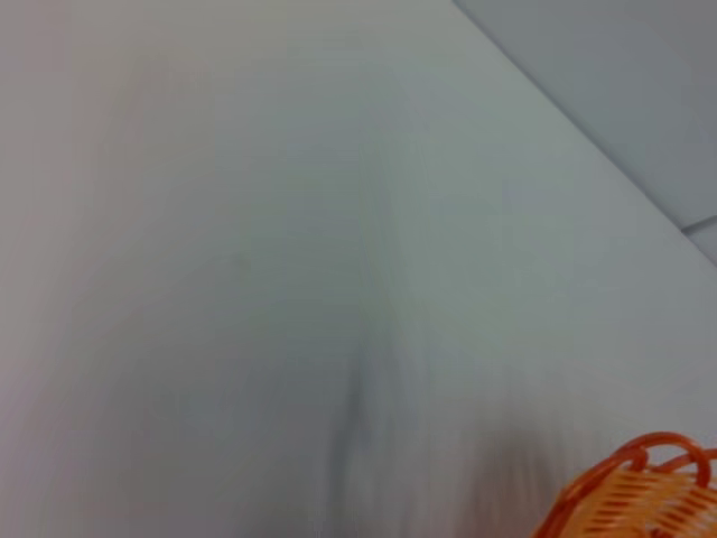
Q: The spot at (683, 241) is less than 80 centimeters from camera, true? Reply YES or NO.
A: YES.
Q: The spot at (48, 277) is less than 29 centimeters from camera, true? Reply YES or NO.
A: YES.
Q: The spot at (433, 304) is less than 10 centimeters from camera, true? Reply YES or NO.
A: NO.
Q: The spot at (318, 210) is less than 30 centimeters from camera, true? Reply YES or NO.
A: YES.
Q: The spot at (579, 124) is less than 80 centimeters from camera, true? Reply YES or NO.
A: YES.
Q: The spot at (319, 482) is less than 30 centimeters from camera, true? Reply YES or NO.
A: YES.
